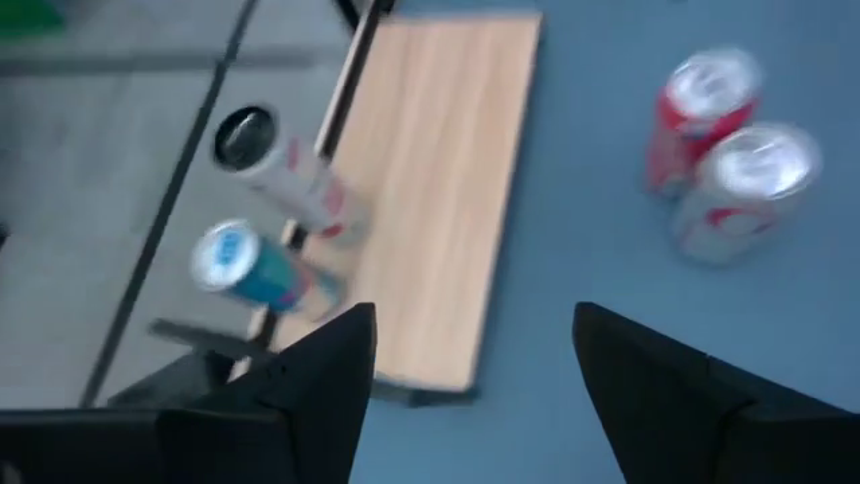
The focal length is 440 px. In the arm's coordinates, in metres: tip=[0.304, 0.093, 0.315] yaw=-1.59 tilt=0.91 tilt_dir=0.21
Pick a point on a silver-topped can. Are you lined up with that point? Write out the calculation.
Silver-topped can: at (261, 153)
Spot straight below the gripper: (549, 445)
Offset right in the picture ≈ -0.161 m
Offset up in the picture ≈ 0.169 m
Picture right, in the arm's axes = (cos(yaw), sin(yaw)) = (cos(-1.59), sin(-1.59)) = (-0.019, -1.000)
Picture up, in the arm's axes = (-sin(yaw), cos(yaw)) = (1.000, -0.019)
Move = offset right × picture right + offset up × picture up = -0.161 × (-0.019, -1.000) + 0.169 × (1.000, -0.019) = (0.172, 0.158) m
Target = tip + move = (0.304, 0.093) + (0.172, 0.158) = (0.476, 0.251) m
Length of the move = √(0.172² + 0.158²) = 0.234 m
Lined up (within 0.02 m)? 0.234 ≥ 0.02, so no
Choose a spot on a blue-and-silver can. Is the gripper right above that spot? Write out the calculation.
Blue-and-silver can: at (246, 268)
Spot straight below the gripper: (549, 445)
Offset right in the picture ≈ -0.181 m
Offset up in the picture ≈ 0.099 m
Picture right, in the arm's axes = (cos(yaw), sin(yaw)) = (cos(-1.59), sin(-1.59)) = (-0.019, -1.000)
Picture up, in the arm's axes = (-sin(yaw), cos(yaw)) = (1.000, -0.019)
Move = offset right × picture right + offset up × picture up = -0.181 × (-0.019, -1.000) + 0.099 × (1.000, -0.019) = (0.102, 0.179) m
Target = tip + move = (0.304, 0.093) + (0.102, 0.179) = (0.406, 0.272) m
Length of the move = √(0.102² + 0.179²) = 0.206 m
Lined up (within 0.02 m)? 0.206 ≥ 0.02, so no
